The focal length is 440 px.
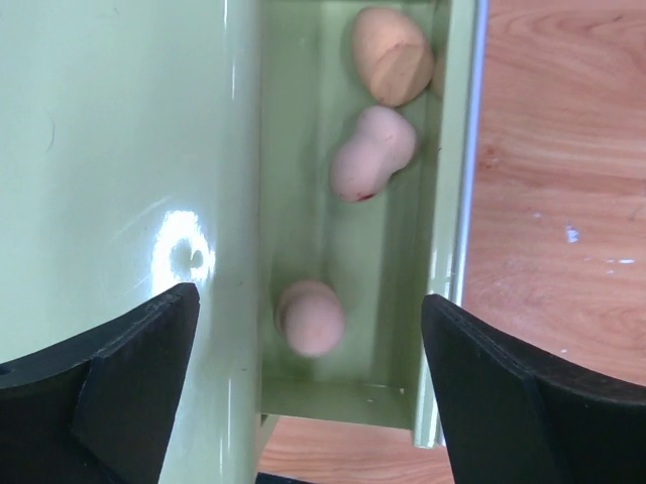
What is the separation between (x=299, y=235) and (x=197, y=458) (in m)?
0.14

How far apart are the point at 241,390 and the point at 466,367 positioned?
94 mm

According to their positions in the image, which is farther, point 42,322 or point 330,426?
point 330,426

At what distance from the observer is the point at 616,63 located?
1.040ft

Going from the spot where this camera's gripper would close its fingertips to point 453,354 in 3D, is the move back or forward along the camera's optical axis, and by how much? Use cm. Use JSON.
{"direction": "back", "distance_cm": 3.3}

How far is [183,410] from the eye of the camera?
0.16 metres

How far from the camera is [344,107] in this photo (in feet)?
0.85

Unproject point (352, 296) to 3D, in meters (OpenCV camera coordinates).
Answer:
(0.018, 0.033, 0.263)

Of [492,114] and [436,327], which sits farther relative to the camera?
[492,114]

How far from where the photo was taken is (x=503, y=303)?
33.0 cm

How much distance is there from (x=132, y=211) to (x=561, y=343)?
0.31 metres

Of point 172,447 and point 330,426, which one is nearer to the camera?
point 172,447

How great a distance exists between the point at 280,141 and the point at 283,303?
0.10m

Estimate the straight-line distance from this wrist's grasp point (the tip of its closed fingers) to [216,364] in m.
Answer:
0.05

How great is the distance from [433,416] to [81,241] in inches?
6.65

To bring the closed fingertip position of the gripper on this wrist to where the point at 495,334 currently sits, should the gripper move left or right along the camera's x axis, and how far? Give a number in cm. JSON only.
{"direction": "right", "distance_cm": 4.7}

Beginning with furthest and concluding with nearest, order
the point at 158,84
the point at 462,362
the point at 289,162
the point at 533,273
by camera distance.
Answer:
the point at 533,273 → the point at 289,162 → the point at 158,84 → the point at 462,362

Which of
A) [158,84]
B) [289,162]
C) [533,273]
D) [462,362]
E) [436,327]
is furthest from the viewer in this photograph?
[533,273]

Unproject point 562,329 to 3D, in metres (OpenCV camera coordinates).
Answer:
(0.178, 0.065, 0.325)

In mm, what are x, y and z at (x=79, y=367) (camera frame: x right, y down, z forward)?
(-44, 23, 77)

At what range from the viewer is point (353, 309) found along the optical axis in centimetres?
26.3

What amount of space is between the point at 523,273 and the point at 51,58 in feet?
1.04

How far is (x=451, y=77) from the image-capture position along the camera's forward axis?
0.20 m

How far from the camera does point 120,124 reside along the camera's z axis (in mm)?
161

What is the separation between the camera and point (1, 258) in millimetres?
163

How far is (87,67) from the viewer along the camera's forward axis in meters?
0.16

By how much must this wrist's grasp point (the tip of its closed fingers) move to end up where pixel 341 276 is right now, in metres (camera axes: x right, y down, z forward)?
(0.016, 0.001, 0.115)
